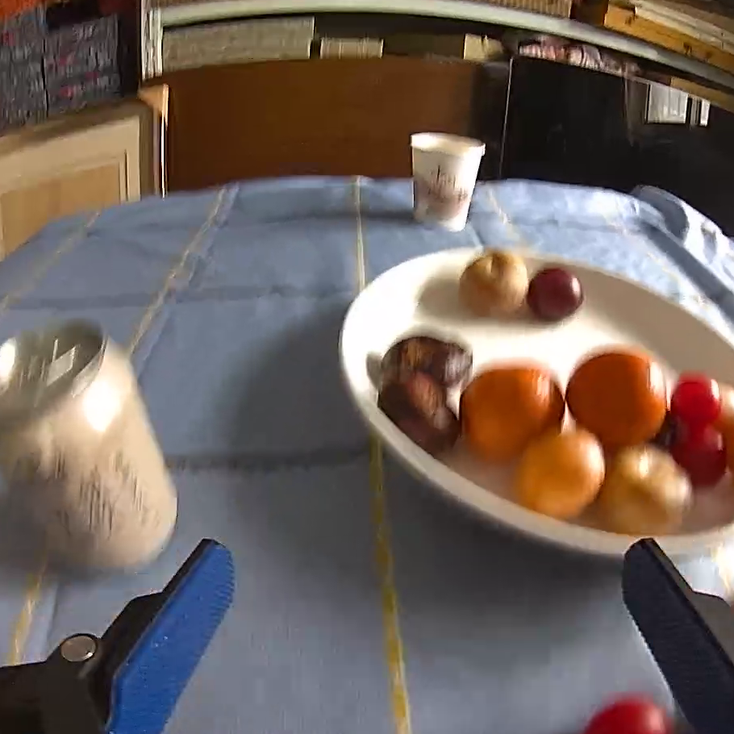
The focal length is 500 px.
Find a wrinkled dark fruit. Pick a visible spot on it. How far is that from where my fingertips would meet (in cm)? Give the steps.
Where the fingertips would meet: pixel (426, 539), depth ~ 13.1 cm
Wrinkled dark fruit: pixel (414, 400), depth ~ 20.4 cm
Forward = object depth - fingertip depth = 20.4 - 13.1 = 7.3 cm
Right of the fingertips ~ -0.5 cm
Down from the fingertips ~ -3.9 cm
Total distance = sqrt(forward**2 + right**2 + down**2) = sqrt(7.3**2 + (-0.5)**2 + (-3.9)**2) = 8.3 cm
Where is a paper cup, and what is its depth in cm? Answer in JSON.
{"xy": [444, 164], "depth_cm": 42.2}
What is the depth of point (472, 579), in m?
0.191
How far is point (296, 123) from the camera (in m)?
1.053
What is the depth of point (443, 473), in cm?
18.2
